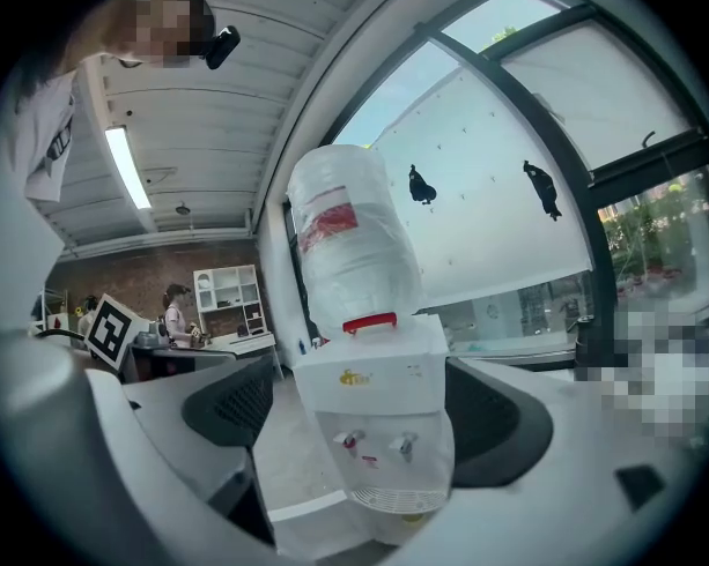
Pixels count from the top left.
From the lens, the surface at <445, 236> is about 88.7cm away.
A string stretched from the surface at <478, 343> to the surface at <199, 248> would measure 447.6cm.
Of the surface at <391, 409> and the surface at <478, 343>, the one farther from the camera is the surface at <478, 343>.
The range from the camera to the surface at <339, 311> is 35.2cm.
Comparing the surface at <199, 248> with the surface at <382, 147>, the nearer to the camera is the surface at <382, 147>.
